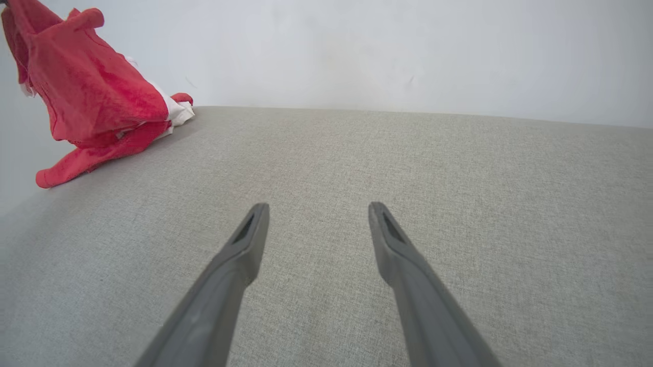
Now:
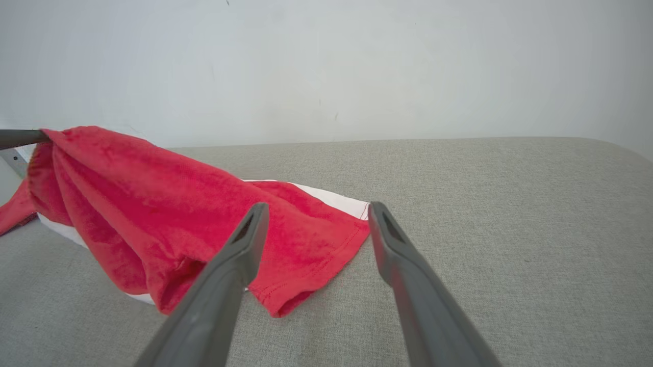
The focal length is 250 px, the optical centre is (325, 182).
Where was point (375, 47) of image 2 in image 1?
[473, 1]
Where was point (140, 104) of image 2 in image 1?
[199, 58]
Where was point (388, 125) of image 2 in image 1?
[470, 98]
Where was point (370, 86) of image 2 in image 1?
[457, 50]
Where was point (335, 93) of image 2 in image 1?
[412, 56]
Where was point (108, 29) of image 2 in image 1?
out of view
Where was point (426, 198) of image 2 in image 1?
[539, 194]
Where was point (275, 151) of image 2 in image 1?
[342, 118]
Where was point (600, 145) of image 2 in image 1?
out of view
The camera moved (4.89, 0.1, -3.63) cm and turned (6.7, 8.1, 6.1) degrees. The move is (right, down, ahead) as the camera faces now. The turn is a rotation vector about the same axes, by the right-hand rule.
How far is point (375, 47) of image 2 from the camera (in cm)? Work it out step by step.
Match in image 1: (473, 1)
Lens distortion: too large to triangulate
Depth by eye ~ 46.7 cm
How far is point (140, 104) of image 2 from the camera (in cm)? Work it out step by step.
Match in image 1: (199, 58)
Lens distortion: small
Without the rotation = (199, 58) rotated by (-6.7, -8.1, -6.1) degrees = (147, 100)
Shift in x = 147 - 140 = 7 px, too small to triangulate
Depth by eye ~ 62.3 cm
